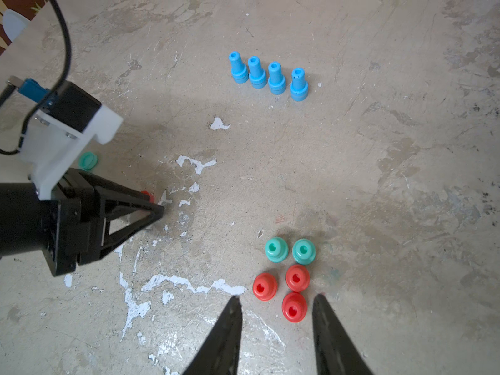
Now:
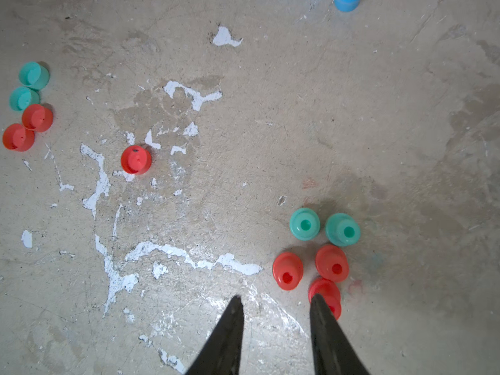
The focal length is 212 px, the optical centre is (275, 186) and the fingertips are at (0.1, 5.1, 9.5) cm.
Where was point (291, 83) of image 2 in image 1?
[264, 149]
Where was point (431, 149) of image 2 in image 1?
[367, 186]
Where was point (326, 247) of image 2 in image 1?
[294, 267]
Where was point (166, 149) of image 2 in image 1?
[176, 203]
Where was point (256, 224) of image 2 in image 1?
[241, 254]
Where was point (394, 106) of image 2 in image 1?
[337, 159]
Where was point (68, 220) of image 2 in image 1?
[100, 263]
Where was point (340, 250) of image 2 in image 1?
[303, 267]
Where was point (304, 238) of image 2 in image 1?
[276, 260]
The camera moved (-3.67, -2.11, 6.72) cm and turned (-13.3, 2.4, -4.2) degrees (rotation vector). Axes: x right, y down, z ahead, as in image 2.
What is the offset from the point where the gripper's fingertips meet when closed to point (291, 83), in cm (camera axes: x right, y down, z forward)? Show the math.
Same point in image 1: (264, 149)
Lens distortion: small
Corrected for the turn = (264, 149) rotated by (13.3, -2.4, 4.2) degrees = (259, 94)
Parallax in x = 259 − 291 = -32 px
Pixels from centre = 259 − 275 = -16 px
Depth = (focal length × move right − pixels from centre × move ahead) / parallax = (212 × (-3.67) − (-16) × 6.72) / (-32) = (-778.04 − (-107.52)) / (-32) = -670.52 / (-32) = 21.0 cm
Right of the camera ≈ 1.6 cm
Down from the camera ≈ -9.5 cm
From the fingertips = (right, down, depth) − fingertips = (1.6, -9.5, 21.0) − (0.1, 5.1, 9.5) = (1.5, -14.6, 11.5) cm
If I closed now, would that point be between the fingertips? no
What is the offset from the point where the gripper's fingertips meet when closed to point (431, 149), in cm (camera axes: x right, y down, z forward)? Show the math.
Same point in image 1: (367, 186)
Lens distortion: small
Corrected for the turn = (367, 186) rotated by (13.3, -2.4, 4.2) degrees = (360, 143)
Parallax in x = 360 − 431 = -71 px
Pixels from centre = 360 − 275 = 85 px
Depth = (focal length × move right − pixels from centre × move ahead) / parallax = (212 × (-3.67) − 85 × 6.72) / (-71) = (-778.04 − 571.2) / (-71) = -1349.24 / (-71) = 19.0 cm
Right of the camera ≈ 14.1 cm
Down from the camera ≈ -3.1 cm
From the fingertips = (right, down, depth) − fingertips = (14.1, -3.1, 19.0) − (0.1, 5.1, 9.5) = (14.0, -8.2, 9.5) cm
If I closed now, would that point be between the fingertips? no
